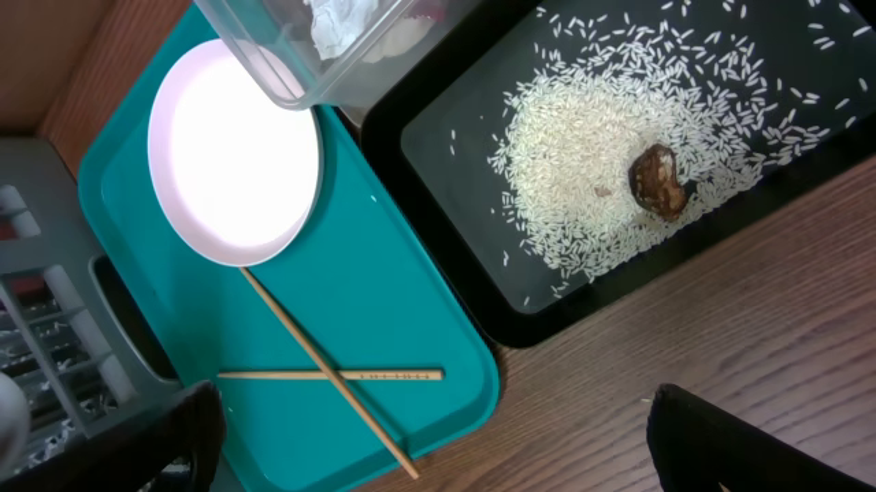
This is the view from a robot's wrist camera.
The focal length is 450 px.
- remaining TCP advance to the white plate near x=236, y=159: 12 in
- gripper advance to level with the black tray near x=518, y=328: 7 in
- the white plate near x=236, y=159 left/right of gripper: left
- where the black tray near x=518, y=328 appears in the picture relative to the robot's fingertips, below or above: above
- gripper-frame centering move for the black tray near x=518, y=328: right 2 in, down 4 in
